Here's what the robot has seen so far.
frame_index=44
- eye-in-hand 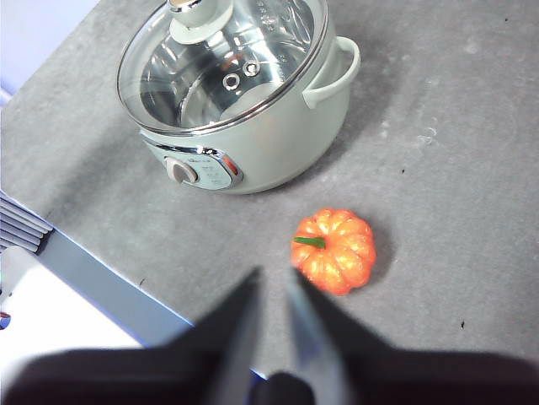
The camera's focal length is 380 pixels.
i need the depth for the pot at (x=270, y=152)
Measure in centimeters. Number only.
38.2
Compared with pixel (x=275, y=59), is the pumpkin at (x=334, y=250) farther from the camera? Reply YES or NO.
NO
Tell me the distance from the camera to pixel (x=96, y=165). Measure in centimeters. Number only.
58.2
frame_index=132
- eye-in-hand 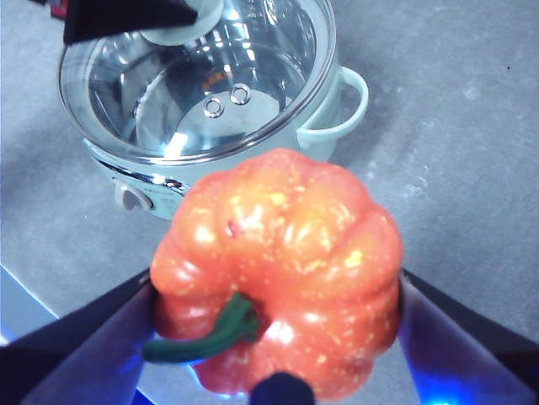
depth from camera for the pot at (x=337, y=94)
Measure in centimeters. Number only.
32.0
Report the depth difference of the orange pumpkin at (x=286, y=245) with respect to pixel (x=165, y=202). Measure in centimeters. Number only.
-22.6
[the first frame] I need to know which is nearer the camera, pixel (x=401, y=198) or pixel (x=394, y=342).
pixel (x=394, y=342)
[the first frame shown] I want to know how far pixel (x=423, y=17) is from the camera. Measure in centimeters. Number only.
50.6
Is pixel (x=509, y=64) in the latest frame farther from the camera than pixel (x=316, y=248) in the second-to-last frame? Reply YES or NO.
YES
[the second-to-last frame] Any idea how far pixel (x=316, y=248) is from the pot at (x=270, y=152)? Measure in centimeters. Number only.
10.7
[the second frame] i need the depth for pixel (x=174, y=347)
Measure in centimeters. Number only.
8.9
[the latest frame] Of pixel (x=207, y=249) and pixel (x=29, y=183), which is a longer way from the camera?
pixel (x=29, y=183)
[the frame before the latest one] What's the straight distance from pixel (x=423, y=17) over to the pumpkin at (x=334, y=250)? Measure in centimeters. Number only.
36.1
